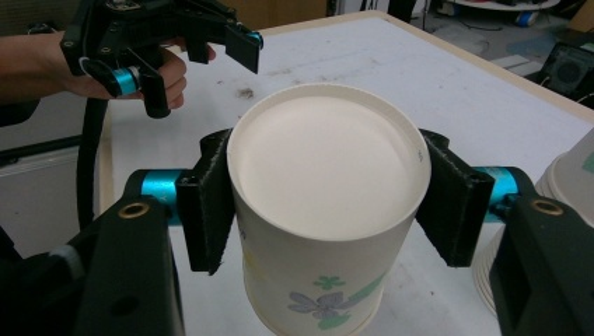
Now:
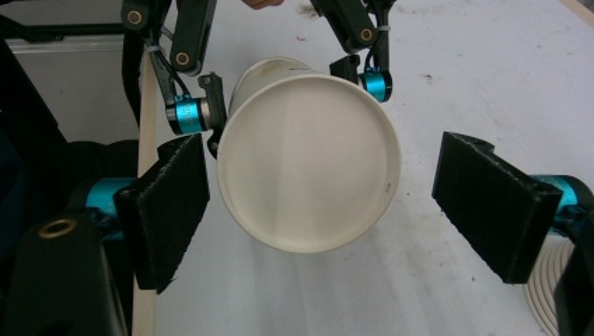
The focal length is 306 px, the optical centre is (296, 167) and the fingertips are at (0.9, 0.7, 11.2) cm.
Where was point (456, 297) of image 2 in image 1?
[420, 314]
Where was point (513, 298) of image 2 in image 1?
[471, 301]
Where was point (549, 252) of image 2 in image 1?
[487, 249]
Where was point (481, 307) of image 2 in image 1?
[444, 317]
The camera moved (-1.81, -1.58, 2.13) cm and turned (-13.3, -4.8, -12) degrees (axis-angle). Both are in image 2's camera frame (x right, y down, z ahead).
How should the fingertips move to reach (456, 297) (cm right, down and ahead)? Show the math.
Same point in image 1: (420, 314)
Lens distortion: small
Without the rotation = (420, 314) rotated by (13.3, 4.8, 12) degrees = (414, 261)
Shift in x = 414 - 456 = -42 px
Pixels from centre = 414 - 296 = 118 px
Depth = (focal length * move right - pixels from centre * move ahead) / shift = (306 * (-1.81) - 118 * 2.13) / (-42) = (-553.86 - 251.34) / (-42) = -805.2 / (-42) = 19.2 cm
Right of the camera ~ 10.1 cm
Down from the camera ~ 8.3 cm
From the fingertips = (right, down, depth) - fingertips = (10.1, 8.3, 19.2) - (0.9, 0.7, 11.2) = (9.2, 7.6, 8.0) cm
Would the fingertips close on that exact spot? no
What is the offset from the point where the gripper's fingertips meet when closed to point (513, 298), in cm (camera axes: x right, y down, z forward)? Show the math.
Same point in image 1: (471, 301)
Lens distortion: small
Without the rotation = (471, 301) rotated by (13.3, 4.8, 12) degrees = (466, 261)
Shift in x = 466 - 513 = -47 px
Pixels from centre = 466 - 296 = 170 px
Depth = (focal length * move right - pixels from centre * move ahead) / shift = (306 * (-1.81) - 170 * 2.13) / (-47) = (-553.86 - 362.1) / (-47) = -915.96 / (-47) = 19.5 cm
Right of the camera ~ 14.0 cm
Down from the camera ~ 8.5 cm
From the fingertips = (right, down, depth) - fingertips = (14.0, 8.5, 19.5) - (0.9, 0.7, 11.2) = (13.1, 7.8, 8.3) cm
Would the fingertips close on that exact spot? no
